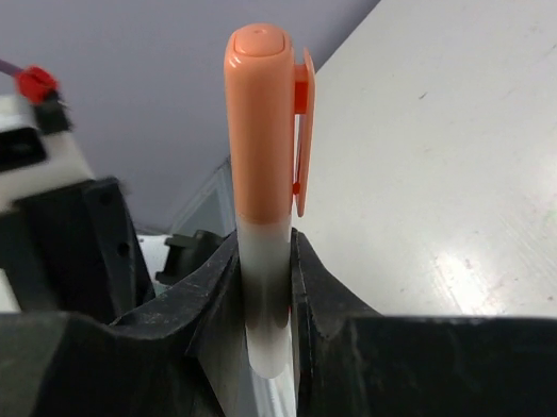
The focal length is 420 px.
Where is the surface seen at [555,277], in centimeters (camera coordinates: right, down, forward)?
(23.2, 5.8, 34.8)

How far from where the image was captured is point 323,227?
22.81 inches

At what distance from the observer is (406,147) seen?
513 millimetres

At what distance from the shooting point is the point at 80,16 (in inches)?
23.11

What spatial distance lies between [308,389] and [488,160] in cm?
45.4

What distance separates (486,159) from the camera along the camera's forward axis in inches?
16.85

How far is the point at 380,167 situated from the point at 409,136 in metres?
0.052

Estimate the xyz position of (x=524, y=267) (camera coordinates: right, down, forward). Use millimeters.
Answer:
(218, 52, 368)

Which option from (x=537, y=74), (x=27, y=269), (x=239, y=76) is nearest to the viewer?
(x=239, y=76)

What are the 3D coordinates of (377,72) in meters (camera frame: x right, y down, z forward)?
(0.143, -0.197, 0.595)

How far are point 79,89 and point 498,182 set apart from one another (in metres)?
0.620

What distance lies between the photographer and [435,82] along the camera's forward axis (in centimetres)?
51.0

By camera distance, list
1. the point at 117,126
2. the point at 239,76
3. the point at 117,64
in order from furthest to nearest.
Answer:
the point at 117,126, the point at 117,64, the point at 239,76

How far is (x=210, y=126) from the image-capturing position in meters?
0.774

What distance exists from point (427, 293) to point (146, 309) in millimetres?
402

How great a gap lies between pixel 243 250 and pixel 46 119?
186mm

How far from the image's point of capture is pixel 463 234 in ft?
1.382

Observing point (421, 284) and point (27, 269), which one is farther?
point (421, 284)

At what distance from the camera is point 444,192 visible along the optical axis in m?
0.452

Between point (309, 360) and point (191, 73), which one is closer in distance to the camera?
point (309, 360)

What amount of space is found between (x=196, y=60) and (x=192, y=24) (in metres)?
0.059

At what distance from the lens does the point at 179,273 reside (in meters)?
0.537
